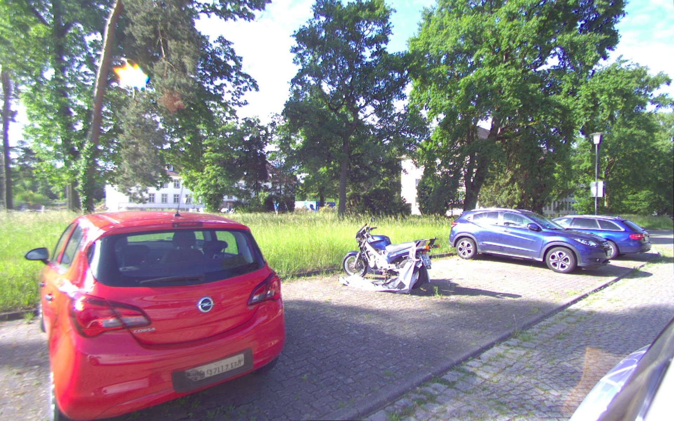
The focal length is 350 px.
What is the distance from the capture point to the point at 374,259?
7071 mm

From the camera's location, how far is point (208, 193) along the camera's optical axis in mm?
46792

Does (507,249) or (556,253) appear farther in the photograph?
(507,249)

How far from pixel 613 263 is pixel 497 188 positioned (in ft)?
128

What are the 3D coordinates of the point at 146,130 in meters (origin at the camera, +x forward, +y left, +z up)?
(17.99, 9.62, 3.77)

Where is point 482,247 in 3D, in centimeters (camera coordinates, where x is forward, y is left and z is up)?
(1055, -456, -120)

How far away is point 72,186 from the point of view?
23805mm

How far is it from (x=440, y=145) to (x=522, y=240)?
33.4 metres

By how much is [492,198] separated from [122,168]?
44.2 meters

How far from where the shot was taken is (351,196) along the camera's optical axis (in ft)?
127

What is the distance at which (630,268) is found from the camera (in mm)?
9561

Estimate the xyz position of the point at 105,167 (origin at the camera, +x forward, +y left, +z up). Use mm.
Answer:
(24300, 15864, 2620)

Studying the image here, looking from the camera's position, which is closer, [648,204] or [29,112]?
[29,112]

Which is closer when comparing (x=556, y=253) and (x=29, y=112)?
(x=556, y=253)

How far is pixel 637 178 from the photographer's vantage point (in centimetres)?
4887

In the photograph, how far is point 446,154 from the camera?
3233cm

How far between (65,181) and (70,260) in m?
24.8

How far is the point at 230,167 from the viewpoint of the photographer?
166 ft

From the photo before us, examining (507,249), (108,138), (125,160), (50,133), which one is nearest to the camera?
(507,249)

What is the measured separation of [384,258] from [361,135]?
781 inches

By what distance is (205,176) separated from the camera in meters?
49.7

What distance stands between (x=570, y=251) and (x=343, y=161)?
20.7 m

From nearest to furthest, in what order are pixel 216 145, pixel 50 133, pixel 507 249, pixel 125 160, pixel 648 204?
pixel 507 249 < pixel 125 160 < pixel 50 133 < pixel 216 145 < pixel 648 204
